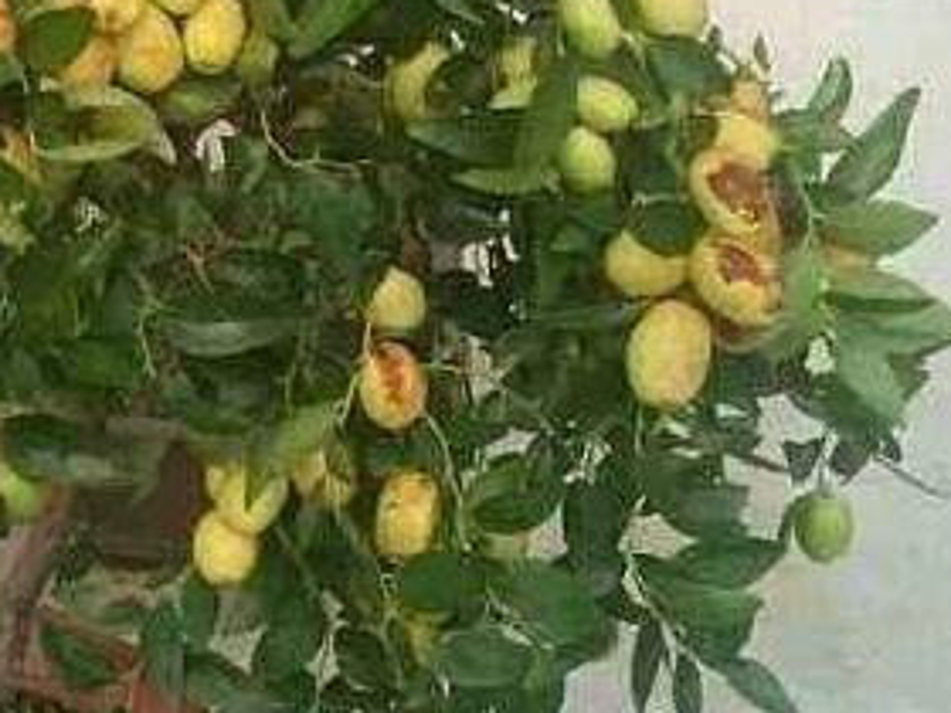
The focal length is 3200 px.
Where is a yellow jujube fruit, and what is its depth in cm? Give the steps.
Pixel: (670, 354)
Edges: (660, 409), (680, 303)
Size in the image = √((680 - 660)² + (409 - 303)²) = 108 px
Real size ≈ 4.2 cm
Distance = focal length · real size / size in the image = 3200 · 4.2 / 108 = 124.4 cm
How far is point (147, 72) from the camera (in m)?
1.231
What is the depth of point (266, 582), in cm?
138.4
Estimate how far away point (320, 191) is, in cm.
128.4
